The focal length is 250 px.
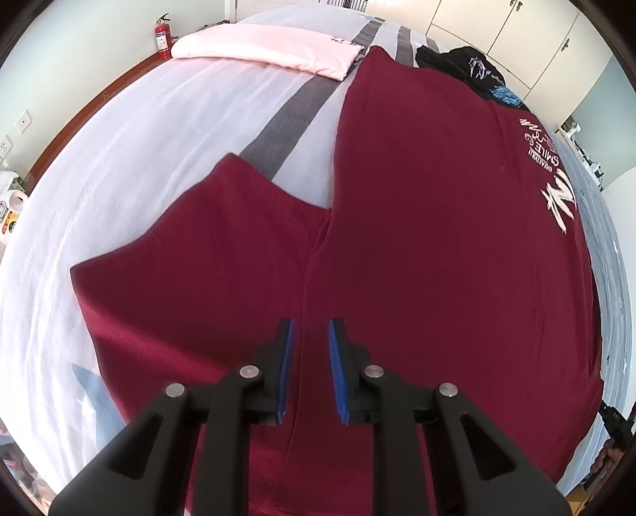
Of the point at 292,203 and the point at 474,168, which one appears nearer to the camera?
the point at 292,203

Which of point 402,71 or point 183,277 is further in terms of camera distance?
point 402,71

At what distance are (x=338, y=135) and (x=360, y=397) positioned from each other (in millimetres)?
206

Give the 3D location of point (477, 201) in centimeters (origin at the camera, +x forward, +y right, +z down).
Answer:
(20.0, 16.9, -5.8)

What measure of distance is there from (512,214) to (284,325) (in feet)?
0.93

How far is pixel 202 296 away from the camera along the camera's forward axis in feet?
0.45

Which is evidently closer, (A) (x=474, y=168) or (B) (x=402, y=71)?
(A) (x=474, y=168)

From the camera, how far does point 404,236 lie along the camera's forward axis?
169 millimetres

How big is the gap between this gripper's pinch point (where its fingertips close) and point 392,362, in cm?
5.9

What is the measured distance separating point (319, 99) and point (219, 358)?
0.26 m

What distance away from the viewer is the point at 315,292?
146 millimetres

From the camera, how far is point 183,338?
0.411ft

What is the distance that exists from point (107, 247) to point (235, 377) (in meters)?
0.15

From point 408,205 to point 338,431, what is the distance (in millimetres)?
169

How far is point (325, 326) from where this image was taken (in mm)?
139

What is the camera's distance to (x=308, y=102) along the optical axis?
222 mm

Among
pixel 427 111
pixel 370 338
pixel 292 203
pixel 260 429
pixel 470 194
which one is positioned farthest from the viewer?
pixel 427 111

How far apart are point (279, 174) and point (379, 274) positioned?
105 millimetres

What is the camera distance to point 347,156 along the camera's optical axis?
0.19m

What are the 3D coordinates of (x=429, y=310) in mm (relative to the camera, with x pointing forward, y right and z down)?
(151, 82, 35)

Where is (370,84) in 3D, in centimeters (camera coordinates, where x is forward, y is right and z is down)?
(24.5, 7.6, -22.2)

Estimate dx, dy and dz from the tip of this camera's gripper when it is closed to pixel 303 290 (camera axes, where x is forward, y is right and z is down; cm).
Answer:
(1.6, -0.5, -1.5)

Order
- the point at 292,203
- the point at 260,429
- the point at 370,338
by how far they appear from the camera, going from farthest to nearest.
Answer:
the point at 292,203
the point at 370,338
the point at 260,429

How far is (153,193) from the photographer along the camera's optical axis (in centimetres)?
16.0

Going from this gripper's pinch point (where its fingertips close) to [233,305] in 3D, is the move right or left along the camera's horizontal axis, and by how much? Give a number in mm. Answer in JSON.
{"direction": "left", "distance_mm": 46}

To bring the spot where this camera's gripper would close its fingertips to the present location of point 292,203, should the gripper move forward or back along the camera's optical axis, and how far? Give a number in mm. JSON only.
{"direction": "forward", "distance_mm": 37}

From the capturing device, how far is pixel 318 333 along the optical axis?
0.14 m
